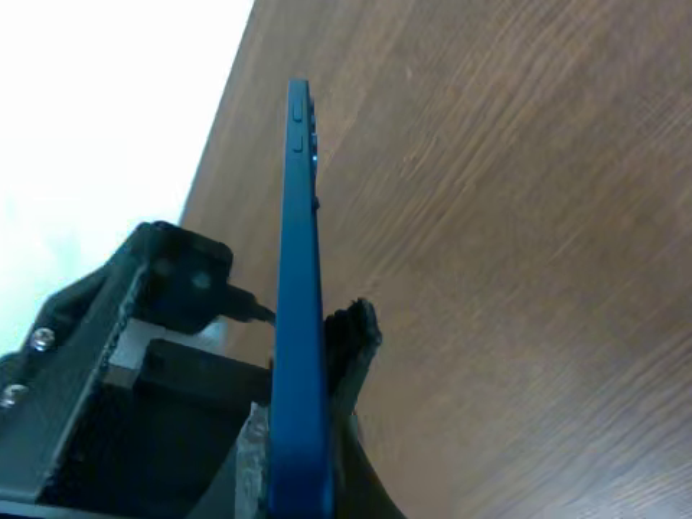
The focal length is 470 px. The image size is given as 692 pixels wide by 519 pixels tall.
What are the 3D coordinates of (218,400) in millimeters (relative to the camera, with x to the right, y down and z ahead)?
(-49, 53, 174)

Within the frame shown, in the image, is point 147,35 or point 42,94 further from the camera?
point 147,35

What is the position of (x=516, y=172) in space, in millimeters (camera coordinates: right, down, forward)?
(99, -51, 281)

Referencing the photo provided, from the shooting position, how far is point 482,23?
27.9 centimetres

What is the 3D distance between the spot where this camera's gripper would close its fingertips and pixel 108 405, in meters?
0.098

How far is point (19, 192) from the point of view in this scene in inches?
14.59

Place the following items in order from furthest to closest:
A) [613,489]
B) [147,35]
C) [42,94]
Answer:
[147,35]
[42,94]
[613,489]

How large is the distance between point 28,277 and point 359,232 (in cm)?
33.7

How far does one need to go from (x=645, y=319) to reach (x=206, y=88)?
0.382 metres

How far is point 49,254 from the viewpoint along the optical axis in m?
0.437

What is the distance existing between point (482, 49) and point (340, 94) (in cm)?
11.0

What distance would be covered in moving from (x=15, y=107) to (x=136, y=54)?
99mm

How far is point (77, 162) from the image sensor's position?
0.388m

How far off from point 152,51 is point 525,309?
0.338 metres

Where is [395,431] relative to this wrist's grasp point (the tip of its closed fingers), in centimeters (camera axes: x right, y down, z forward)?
(4.7, 10.1, 27.9)

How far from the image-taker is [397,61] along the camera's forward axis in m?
0.318

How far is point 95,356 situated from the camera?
0.128 meters

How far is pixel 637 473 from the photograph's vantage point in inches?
10.54

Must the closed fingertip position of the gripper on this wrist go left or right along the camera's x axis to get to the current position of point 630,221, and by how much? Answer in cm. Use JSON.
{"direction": "right", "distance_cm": 15.3}

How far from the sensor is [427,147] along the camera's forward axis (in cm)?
31.5

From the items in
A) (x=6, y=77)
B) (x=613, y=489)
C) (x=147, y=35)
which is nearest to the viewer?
(x=613, y=489)

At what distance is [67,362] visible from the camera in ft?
0.412

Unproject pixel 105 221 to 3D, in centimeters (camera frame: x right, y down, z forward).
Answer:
(-24.3, -3.9, 45.5)

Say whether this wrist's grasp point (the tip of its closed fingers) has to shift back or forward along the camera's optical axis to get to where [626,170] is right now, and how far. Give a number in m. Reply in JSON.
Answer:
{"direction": "forward", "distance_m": 0.153}

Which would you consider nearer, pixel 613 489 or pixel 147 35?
pixel 613 489

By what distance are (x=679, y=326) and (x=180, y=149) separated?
41.7 cm

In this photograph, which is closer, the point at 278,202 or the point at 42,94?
the point at 42,94
